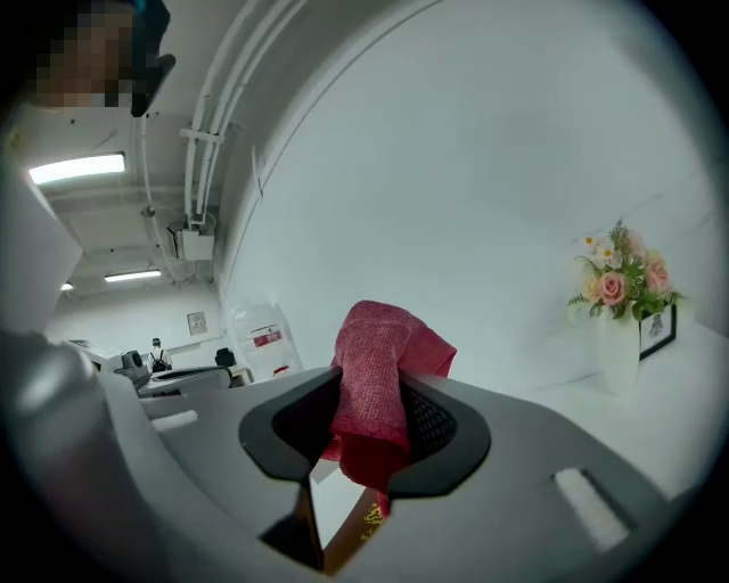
Which sits in front relative to the camera, the surface at (276, 314) or the surface at (246, 288)?
(A) the surface at (276, 314) (B) the surface at (246, 288)
(A)
What's the depth to the surface at (267, 264)?
(A) 56.2 cm (B) 110.6 cm (C) 78.9 cm (D) 40.1 cm
(B)
Let me know the depth of the surface at (464, 278).
(A) 37.1 cm (B) 59.7 cm (C) 96.1 cm
(A)
Compared with the surface at (362, 259), is the surface at (238, 267) closer to the camera?
(A) Yes (B) No
(B)
What's the camera's distance to the surface at (332, 133)?
(A) 58.6 cm (B) 28.7 cm
(A)
Taking depth into account, what's the distance between the surface at (246, 288) and the surface at (332, 133)?
(A) 251.9 cm (B) 160.3 cm
(B)
